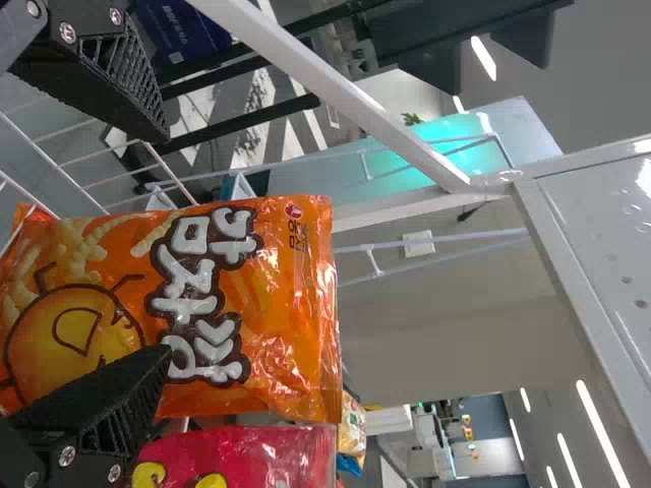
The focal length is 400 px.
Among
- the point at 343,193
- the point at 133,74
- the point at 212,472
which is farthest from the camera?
the point at 343,193

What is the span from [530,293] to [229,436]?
1345mm

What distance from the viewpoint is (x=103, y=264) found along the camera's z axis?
9.66 inches

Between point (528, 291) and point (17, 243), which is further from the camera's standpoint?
point (528, 291)

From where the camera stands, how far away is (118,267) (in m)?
0.245

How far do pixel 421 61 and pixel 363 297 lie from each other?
0.950 m

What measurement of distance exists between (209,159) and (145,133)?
248.8cm

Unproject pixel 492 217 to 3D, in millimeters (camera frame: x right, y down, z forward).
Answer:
(628, -95, 1545)

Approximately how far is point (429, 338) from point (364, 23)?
1210 millimetres

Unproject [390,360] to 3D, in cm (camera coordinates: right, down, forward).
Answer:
(24.0, 47.6, 160.1)

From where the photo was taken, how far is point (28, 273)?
24.1 cm

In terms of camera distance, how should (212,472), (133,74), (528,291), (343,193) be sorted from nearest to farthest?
(133,74) < (212,472) < (528,291) < (343,193)

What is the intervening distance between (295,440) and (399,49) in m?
1.558

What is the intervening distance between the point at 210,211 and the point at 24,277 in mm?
116

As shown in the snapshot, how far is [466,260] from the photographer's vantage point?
1.457 metres

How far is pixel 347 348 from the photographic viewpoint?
5.007 feet

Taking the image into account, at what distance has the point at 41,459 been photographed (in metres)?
0.084

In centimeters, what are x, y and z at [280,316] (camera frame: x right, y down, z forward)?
(-3.0, 4.6, 24.5)

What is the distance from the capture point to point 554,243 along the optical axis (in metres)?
0.250

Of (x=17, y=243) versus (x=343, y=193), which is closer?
(x=17, y=243)

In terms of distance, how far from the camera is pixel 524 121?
1954 mm

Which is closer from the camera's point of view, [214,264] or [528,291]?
[214,264]

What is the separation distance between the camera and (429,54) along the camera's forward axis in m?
1.535
